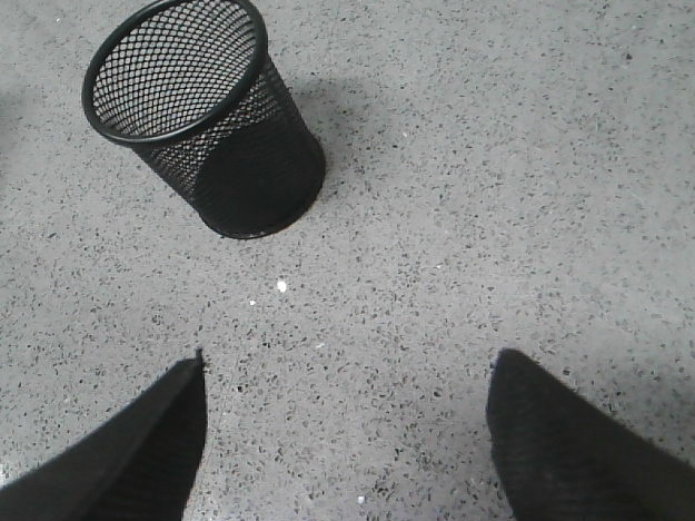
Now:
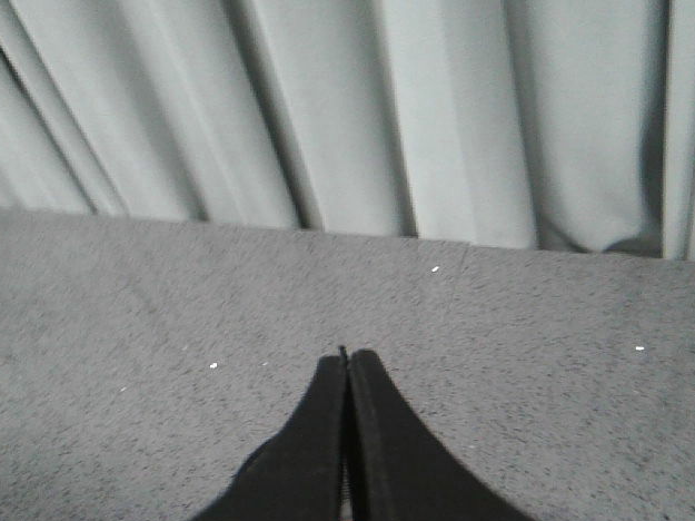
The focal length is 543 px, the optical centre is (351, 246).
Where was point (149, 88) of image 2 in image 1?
out of view
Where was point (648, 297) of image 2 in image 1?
out of view
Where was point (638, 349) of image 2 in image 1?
out of view
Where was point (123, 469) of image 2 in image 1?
[9, 147]
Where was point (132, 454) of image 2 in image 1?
[17, 133]
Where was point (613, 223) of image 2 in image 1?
out of view
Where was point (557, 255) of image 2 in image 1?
out of view
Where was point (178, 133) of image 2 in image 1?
out of view
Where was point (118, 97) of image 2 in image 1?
out of view
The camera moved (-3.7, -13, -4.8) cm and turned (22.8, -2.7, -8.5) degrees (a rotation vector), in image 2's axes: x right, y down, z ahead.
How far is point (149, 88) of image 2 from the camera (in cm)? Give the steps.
Match in image 1: out of view, so can't triangulate
Depth by eye ≈ 65.6 cm
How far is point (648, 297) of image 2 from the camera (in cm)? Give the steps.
Match in image 1: out of view, so can't triangulate
Depth by eye ≈ 49.0 cm
